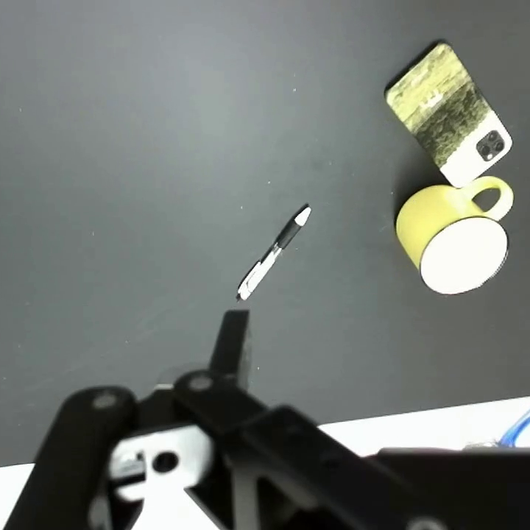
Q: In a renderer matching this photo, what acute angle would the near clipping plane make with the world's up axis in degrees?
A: 54°
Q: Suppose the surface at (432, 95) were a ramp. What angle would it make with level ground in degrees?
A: 1°
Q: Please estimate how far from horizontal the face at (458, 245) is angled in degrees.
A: 2°
